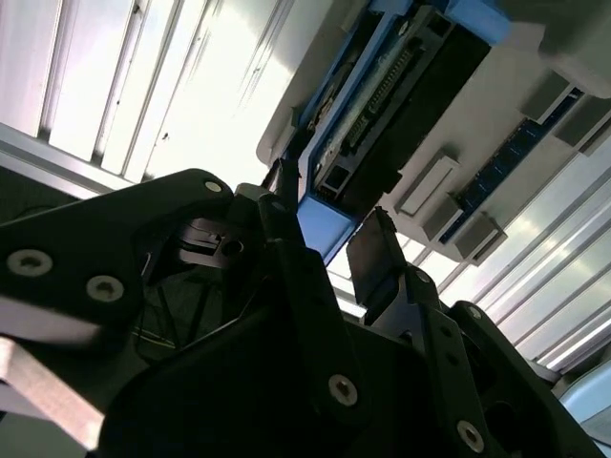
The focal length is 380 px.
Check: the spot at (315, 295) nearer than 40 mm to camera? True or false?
False
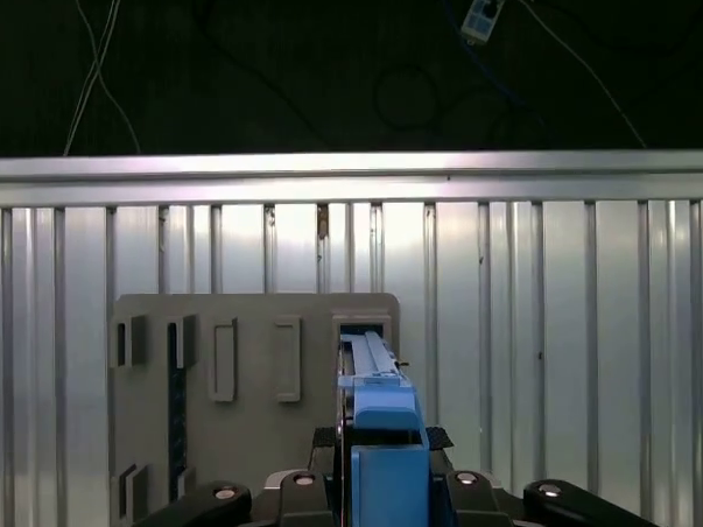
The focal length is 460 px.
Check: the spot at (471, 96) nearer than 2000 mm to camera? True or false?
True
